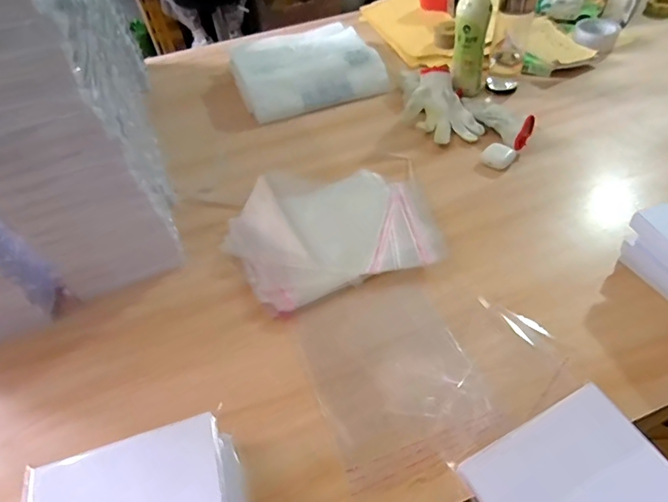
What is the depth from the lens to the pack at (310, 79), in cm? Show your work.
Edges: (237, 87), (378, 52)
Actual span parallel to the image plane: about 32.7 cm
Span in the image = sqrt((378 - 237)^2 + (87 - 52)^2) = 145 px
Focal length: about 440 px
Distance = focal length * actual span / span in the image = 440 * 32.7 / 145 = 99.2 cm
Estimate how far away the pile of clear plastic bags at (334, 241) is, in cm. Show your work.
Edges: (226, 251), (416, 186)
Actual span parallel to the image plane: about 30.7 cm
Span in the image = sqrt((416 - 226)^2 + (251 - 186)^2) = 201 px
Distance = focal length * actual span / span in the image = 440 * 30.7 / 201 = 67.2 cm
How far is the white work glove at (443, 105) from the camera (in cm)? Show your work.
Edges: (425, 68), (470, 142)
Actual span parallel to the image plane: about 16.7 cm
Span in the image = sqrt((470 - 425)^2 + (142 - 68)^2) = 87 px
Distance = focal length * actual span / span in the image = 440 * 16.7 / 87 = 84.5 cm
